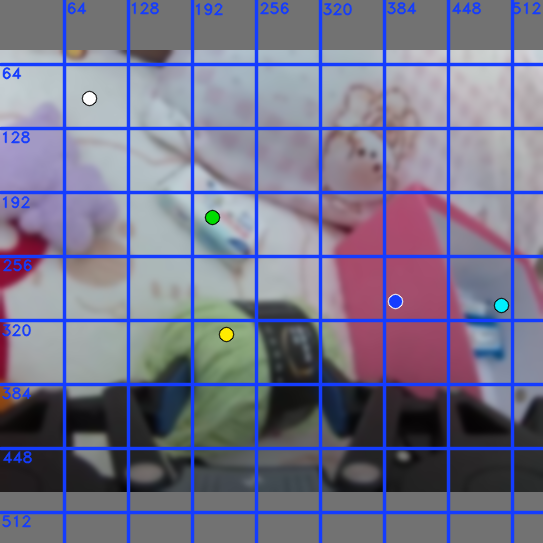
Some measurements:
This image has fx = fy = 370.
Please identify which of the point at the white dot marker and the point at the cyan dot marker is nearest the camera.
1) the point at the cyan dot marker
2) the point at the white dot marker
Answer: 2)
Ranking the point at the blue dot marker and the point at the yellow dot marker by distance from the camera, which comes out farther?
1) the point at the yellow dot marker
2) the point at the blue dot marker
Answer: 2)
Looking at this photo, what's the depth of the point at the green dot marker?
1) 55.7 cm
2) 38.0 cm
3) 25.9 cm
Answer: 3)
